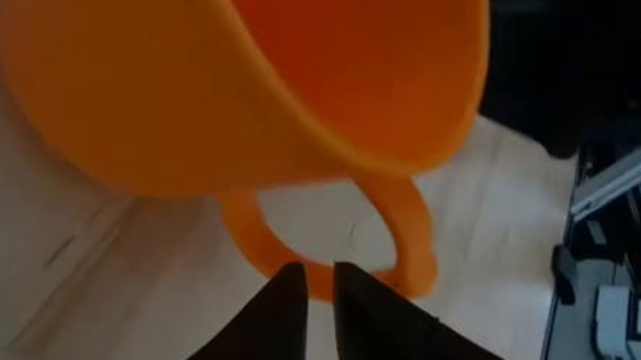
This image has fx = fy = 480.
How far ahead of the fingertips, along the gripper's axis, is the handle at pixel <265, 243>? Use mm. approximately 41 mm
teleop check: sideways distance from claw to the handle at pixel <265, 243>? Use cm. left 1.5 cm
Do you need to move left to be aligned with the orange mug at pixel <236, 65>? yes
